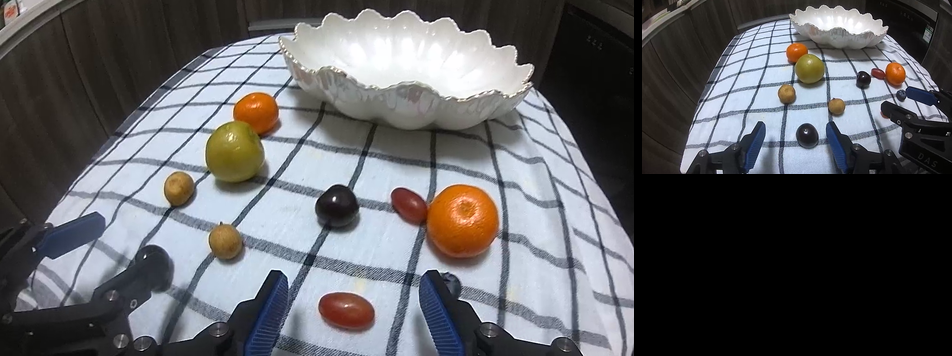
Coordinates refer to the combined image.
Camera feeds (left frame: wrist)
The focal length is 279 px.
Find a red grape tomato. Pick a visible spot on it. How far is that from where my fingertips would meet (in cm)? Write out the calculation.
Where the fingertips would meet: pixel (357, 277), depth ≈ 12.9 cm
Red grape tomato: pixel (346, 310), depth ≈ 13.3 cm
Forward = object depth − fingertip depth = 13.3 − 12.9 = 0.4 cm
Right of the fingertips ≈ -0.5 cm
Down from the fingertips ≈ 1.9 cm
Distance = √(forward² + right² + down²) = √(0.4² + (-0.5)² + 1.9²) = 2.0 cm
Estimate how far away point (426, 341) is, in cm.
13.4
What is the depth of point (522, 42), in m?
0.635
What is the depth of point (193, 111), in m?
0.282
